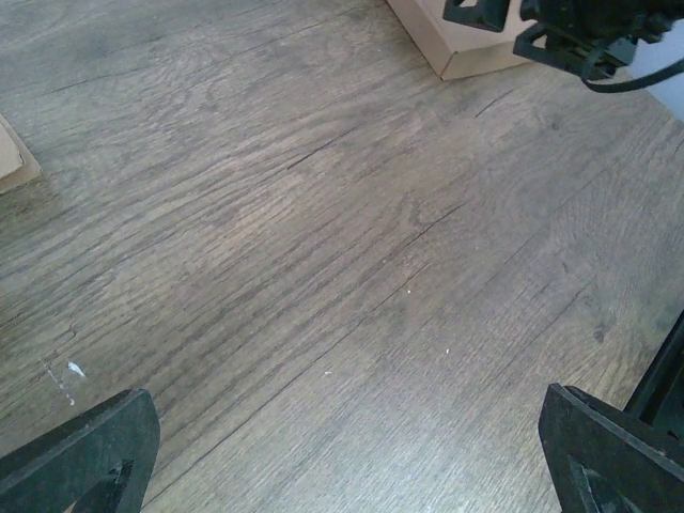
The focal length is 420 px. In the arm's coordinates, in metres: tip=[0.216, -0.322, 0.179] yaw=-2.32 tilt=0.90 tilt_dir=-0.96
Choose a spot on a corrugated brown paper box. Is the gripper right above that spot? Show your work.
Corrugated brown paper box: at (456, 50)
Where the gripper would land: (276, 440)
Offset right in the picture ~ 0.135 m
Offset up in the picture ~ 0.318 m
Picture right, in the arm's axes = (cos(yaw), sin(yaw)) = (cos(-2.32), sin(-2.32)) = (-0.681, -0.732)
Picture up, in the arm's axes = (-sin(yaw), cos(yaw)) = (0.732, -0.681)
Move = offset right * picture right + offset up * picture up = 0.135 * (-0.681, -0.732) + 0.318 * (0.732, -0.681) = (0.141, -0.315) m
Target = tip + move = (0.216, -0.322) + (0.141, -0.315) = (0.357, -0.637) m
Distance to move = sqrt(0.141**2 + (-0.315)**2) = 0.345 m
Lined up (within 0.02 m)? 0.345 >= 0.02, so no
